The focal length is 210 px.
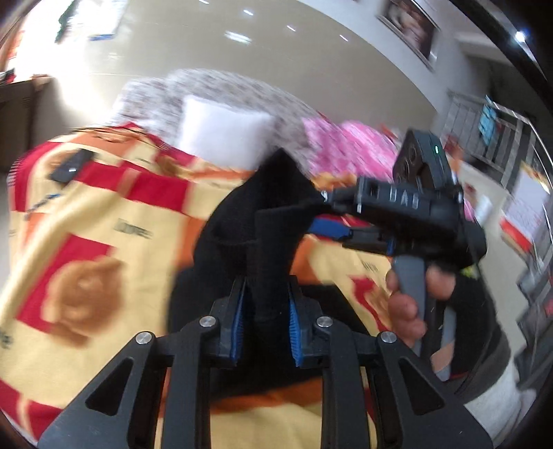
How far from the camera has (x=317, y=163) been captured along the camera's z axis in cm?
106.7

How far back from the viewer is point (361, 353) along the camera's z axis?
0.204 ft

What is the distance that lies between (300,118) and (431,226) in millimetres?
1075

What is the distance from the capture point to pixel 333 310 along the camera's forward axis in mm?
260

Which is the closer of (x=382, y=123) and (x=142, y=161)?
(x=142, y=161)

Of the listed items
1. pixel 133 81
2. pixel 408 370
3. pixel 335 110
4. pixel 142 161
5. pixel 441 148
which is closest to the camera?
pixel 408 370

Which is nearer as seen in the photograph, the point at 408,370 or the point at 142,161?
the point at 408,370

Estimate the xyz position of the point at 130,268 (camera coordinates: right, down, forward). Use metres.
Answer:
(-0.173, 0.054, 0.229)

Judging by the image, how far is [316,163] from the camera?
1.066 meters

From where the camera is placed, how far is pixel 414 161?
0.141 m

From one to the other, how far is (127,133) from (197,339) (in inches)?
34.60

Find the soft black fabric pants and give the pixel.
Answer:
(249,221)

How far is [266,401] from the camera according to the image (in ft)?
0.494

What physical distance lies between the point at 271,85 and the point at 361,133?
26.37 inches

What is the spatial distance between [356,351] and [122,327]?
214 millimetres

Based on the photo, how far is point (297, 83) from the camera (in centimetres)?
113.0

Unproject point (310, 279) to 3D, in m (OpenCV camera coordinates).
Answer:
(0.076, 0.091, 0.348)

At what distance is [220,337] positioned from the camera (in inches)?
2.86
